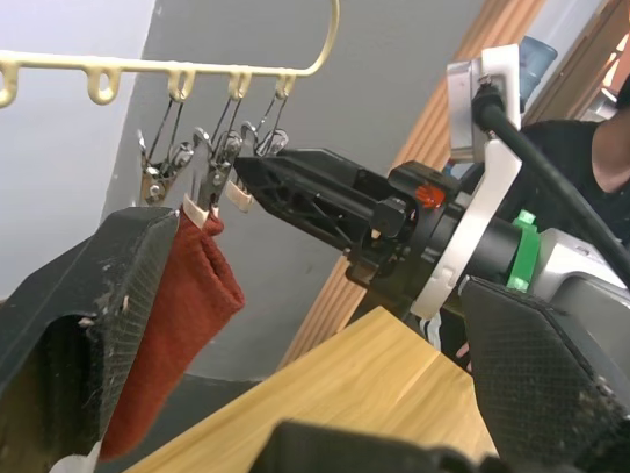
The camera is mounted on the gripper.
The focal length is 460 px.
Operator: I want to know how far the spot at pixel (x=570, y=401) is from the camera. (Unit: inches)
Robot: Its depth is about 2.8 in.
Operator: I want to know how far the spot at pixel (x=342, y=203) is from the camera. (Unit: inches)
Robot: Its depth is about 6.8 in.
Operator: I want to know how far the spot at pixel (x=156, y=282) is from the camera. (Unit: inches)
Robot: Its depth is about 3.3 in.
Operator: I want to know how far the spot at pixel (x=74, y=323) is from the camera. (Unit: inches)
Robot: Its depth is about 2.4 in.
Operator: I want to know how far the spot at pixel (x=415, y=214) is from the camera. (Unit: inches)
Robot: Its depth is about 6.8 in.
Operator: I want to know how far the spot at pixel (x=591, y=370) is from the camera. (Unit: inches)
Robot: Its depth is about 2.7 in.
